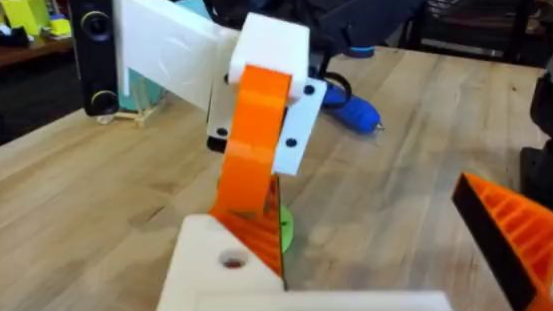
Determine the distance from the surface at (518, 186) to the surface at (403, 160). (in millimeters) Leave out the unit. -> 143
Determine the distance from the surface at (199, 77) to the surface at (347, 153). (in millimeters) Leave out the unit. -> 323
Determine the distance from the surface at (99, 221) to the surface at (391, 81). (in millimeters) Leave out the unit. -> 591
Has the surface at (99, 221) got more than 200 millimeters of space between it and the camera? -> Yes
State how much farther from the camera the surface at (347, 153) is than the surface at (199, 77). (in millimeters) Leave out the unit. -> 280
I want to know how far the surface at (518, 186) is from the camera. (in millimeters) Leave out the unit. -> 459
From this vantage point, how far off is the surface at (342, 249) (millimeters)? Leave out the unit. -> 375
